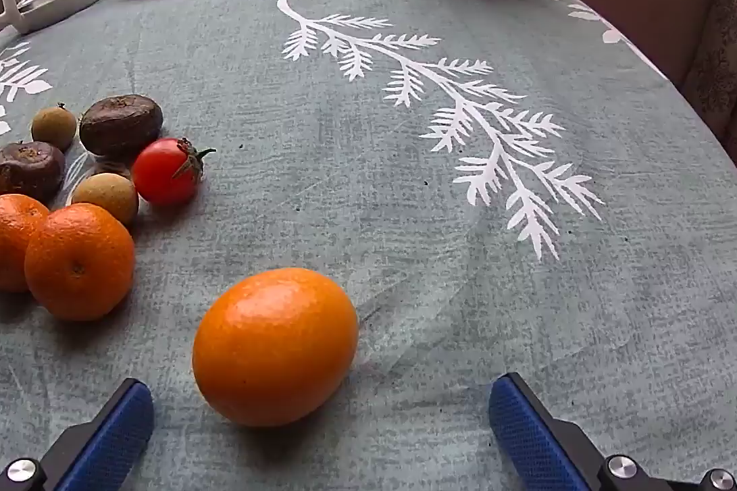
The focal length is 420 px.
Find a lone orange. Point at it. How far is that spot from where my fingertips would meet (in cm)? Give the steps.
Where the fingertips would meet: at (323, 377), depth ≈ 12.9 cm
Lone orange: at (275, 346), depth ≈ 9.0 cm
Forward = object depth - fingertip depth = 9.0 - 12.9 = -3.9 cm
Right of the fingertips ≈ -1.1 cm
Down from the fingertips ≈ -1.8 cm
Distance = sqrt(forward^2 + right^2 + down^2) = sqrt((-3.9)^2 + (-1.1)^2 + (-1.8)^2) = 4.4 cm
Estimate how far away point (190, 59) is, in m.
0.235
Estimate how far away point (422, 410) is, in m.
0.108
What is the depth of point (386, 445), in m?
0.102
